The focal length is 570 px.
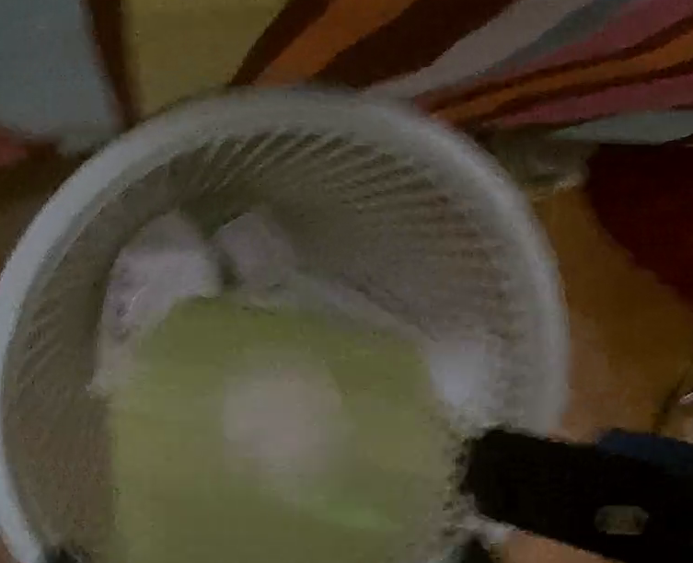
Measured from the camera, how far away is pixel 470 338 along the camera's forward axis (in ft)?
0.95

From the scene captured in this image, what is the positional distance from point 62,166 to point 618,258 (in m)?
0.55

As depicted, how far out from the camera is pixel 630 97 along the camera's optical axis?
0.20m

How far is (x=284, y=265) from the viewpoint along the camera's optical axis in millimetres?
302

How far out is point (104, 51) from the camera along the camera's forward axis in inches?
4.44

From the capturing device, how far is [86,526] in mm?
215

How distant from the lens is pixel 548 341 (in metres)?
0.25

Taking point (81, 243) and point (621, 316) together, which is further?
point (621, 316)

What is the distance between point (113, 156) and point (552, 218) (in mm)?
463

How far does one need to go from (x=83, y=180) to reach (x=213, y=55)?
0.197 feet

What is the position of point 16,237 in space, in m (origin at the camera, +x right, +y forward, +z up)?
(-0.234, 0.360, 0.042)

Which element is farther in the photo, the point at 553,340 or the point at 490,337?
the point at 490,337

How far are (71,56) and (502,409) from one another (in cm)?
24.2

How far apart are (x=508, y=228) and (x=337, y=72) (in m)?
0.10

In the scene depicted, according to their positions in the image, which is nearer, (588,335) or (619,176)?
(619,176)

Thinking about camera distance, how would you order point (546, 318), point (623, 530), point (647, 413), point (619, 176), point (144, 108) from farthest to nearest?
point (647, 413)
point (619, 176)
point (546, 318)
point (144, 108)
point (623, 530)

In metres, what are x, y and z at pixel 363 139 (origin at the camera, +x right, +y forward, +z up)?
(0.008, 0.218, 0.056)

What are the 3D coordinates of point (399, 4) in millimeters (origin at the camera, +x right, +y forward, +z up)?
(14, 118, 64)

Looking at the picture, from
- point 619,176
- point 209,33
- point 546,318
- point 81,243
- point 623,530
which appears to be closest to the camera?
point 623,530

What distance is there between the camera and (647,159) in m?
0.31

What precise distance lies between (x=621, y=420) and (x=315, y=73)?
0.61 metres

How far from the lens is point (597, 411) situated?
60.3 centimetres

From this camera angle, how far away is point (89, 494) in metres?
0.23
